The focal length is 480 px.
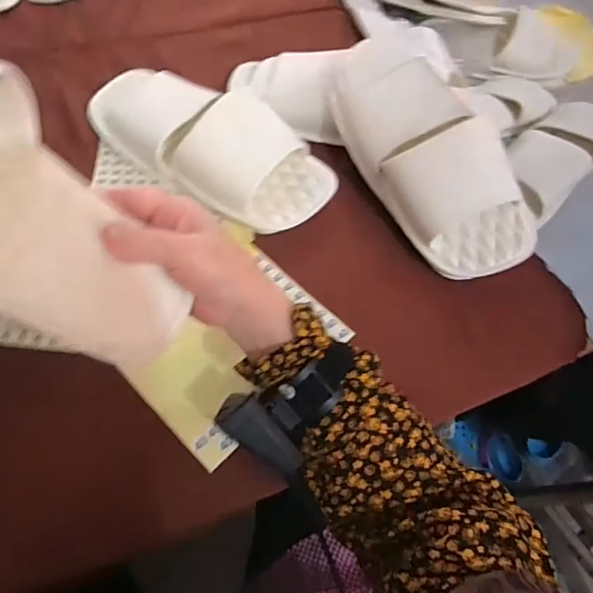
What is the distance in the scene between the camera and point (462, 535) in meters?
0.302

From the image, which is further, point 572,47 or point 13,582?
point 572,47

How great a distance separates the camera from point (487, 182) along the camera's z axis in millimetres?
448

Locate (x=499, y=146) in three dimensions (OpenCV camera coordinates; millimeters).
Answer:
(188, -139, 440)

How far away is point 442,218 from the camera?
1.516 feet

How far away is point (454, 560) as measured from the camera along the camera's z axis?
0.299 metres

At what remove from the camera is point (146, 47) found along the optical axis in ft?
2.068

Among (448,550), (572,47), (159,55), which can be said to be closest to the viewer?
(448,550)

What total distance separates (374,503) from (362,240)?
0.261 meters

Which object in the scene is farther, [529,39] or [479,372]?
[529,39]

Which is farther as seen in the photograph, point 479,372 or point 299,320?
point 479,372

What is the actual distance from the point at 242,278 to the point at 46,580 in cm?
49.1

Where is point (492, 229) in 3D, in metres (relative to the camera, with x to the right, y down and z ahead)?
(0.190, -0.065, 0.461)

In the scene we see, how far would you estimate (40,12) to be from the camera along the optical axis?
0.657m

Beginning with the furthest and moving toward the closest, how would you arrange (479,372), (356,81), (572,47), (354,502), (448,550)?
(572,47), (356,81), (479,372), (354,502), (448,550)

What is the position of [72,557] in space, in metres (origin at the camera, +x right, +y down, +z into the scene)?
(-0.270, 0.315, 0.575)

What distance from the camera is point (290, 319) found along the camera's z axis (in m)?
0.335

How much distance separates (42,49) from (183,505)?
62.8 centimetres

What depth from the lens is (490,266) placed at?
1.485 ft

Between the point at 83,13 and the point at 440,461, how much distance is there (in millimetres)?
728

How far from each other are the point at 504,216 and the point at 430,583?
324mm

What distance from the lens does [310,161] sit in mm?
497

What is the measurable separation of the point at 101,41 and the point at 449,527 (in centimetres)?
68.7
